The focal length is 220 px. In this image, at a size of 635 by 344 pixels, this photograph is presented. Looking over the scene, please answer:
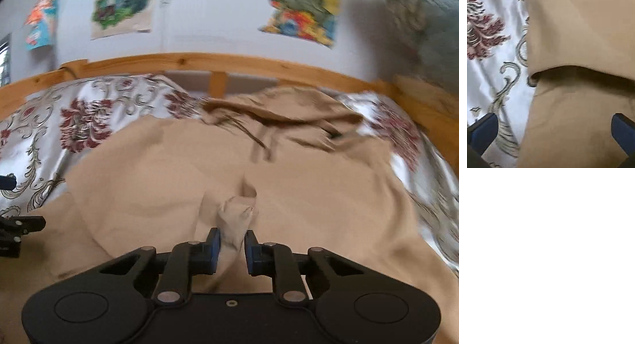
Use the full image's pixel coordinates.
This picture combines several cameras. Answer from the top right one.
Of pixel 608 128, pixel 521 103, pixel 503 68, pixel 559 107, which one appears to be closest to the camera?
pixel 608 128

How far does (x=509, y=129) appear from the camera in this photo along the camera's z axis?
23.1 centimetres

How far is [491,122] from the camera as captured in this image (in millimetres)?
130

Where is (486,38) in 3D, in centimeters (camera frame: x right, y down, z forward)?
(-11.1, -7.5, 35.9)

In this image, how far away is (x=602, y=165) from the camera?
0.557 ft

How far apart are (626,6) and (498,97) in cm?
22.7

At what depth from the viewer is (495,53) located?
0.335 metres

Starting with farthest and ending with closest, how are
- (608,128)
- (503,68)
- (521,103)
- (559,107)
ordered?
1. (503,68)
2. (521,103)
3. (559,107)
4. (608,128)

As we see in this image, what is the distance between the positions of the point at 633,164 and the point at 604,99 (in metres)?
0.155

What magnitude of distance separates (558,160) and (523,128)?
0.065 meters

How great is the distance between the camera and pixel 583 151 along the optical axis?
0.609 feet

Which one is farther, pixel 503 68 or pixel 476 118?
pixel 503 68

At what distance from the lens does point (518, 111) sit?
25.6cm

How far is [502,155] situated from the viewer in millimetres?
204

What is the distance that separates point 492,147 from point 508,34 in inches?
8.41

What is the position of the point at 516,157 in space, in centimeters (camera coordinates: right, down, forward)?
(-3.2, 6.9, 19.9)

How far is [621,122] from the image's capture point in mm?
124

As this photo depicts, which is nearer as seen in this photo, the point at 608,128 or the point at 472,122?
the point at 608,128

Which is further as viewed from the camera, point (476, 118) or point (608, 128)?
point (476, 118)

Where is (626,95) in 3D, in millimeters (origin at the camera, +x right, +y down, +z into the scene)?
(77, 13, 219)

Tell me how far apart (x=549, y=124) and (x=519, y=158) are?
0.153 ft

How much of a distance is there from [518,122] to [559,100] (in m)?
0.052

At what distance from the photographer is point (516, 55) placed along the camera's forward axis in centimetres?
33.2
